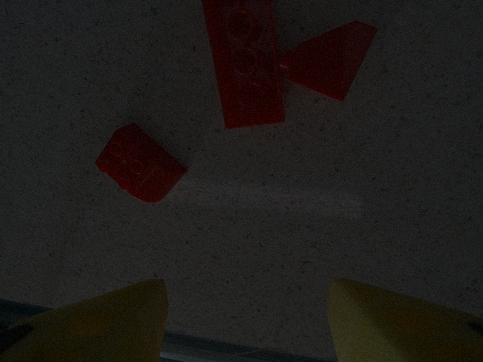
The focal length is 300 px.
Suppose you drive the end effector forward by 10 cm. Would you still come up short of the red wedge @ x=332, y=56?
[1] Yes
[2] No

2

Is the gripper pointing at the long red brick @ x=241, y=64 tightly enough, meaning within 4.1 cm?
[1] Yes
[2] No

2

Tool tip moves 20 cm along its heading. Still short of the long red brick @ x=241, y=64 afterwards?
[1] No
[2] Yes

1

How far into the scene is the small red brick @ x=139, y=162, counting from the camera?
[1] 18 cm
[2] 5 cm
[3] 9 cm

1

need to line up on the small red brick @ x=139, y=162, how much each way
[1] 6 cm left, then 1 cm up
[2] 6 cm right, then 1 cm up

1

